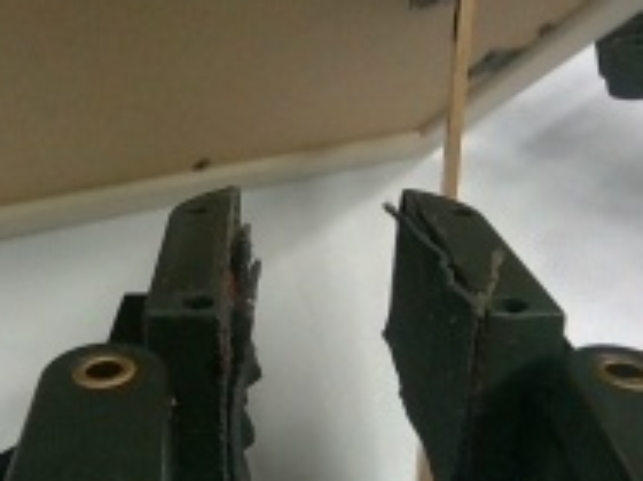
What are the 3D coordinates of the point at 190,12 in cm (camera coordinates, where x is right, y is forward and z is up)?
(-2.9, 16.1, 5.0)

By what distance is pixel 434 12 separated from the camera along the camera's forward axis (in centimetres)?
20.9

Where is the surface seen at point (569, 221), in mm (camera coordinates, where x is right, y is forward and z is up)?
(107, 337, 8)

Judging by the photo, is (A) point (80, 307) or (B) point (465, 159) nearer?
(A) point (80, 307)

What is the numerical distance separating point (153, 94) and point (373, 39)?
64 millimetres

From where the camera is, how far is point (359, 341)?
0.841 ft

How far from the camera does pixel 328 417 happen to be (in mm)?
233

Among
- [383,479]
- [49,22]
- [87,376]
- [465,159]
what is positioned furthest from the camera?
[465,159]

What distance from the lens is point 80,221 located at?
25.0cm

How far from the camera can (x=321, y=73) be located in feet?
0.728

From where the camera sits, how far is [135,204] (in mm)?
257

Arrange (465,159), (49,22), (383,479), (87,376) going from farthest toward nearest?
(465,159), (383,479), (49,22), (87,376)

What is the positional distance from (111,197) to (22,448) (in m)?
0.197

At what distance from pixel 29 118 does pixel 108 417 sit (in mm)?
132

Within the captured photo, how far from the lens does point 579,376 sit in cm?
7.3

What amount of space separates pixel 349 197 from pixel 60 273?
0.120 metres

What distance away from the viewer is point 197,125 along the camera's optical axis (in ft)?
0.731

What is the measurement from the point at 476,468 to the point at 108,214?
0.643 feet

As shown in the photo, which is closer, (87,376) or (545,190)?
(87,376)

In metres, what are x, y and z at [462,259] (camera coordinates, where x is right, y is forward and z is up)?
(0.016, 0.090, -0.002)

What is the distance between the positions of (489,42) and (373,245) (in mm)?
86

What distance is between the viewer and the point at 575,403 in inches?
2.78
